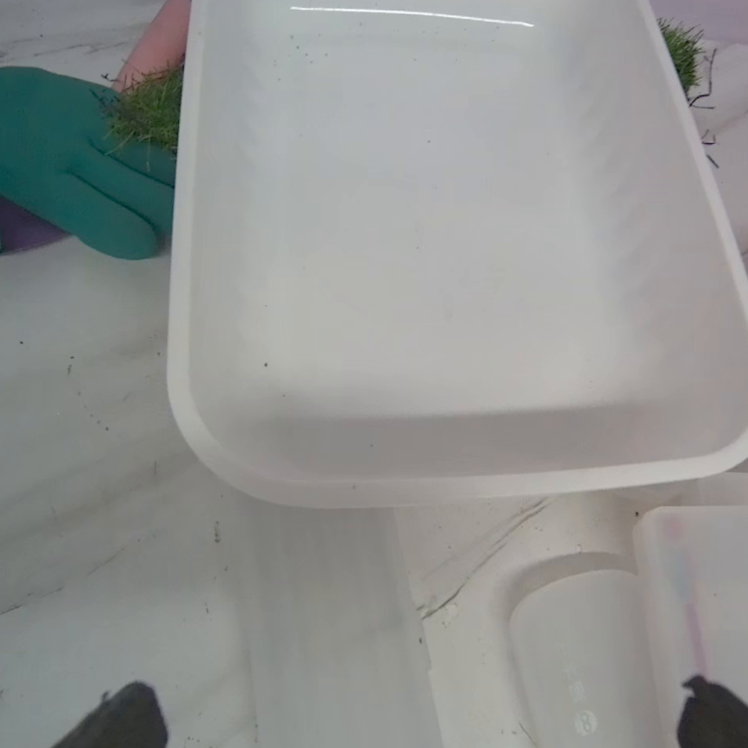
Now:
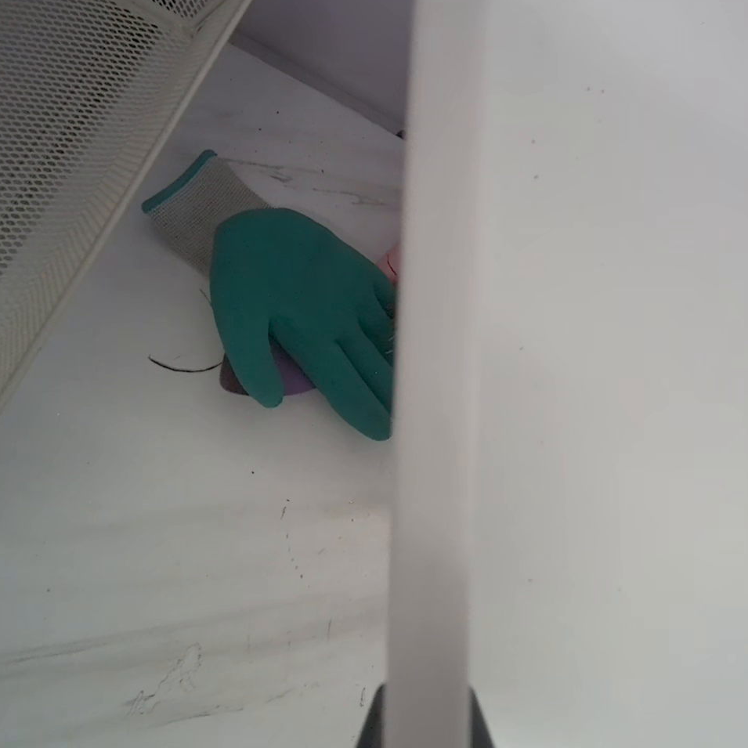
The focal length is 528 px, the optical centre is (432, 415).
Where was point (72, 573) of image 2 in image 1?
out of view
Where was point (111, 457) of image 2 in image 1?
out of view
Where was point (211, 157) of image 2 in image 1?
out of view
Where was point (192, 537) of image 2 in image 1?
out of view
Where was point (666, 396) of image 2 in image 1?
out of view
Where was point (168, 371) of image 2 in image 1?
out of view
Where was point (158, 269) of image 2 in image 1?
out of view
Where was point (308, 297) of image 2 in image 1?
[23, 135]
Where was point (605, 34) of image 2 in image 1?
out of view
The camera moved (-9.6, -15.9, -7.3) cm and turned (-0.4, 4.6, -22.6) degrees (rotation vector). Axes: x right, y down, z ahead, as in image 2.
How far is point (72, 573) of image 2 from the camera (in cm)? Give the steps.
In image 1: out of view, so can't triangulate
Depth ≈ 29.0 cm
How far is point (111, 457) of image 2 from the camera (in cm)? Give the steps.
In image 1: out of view, so can't triangulate
Depth ≈ 31.2 cm
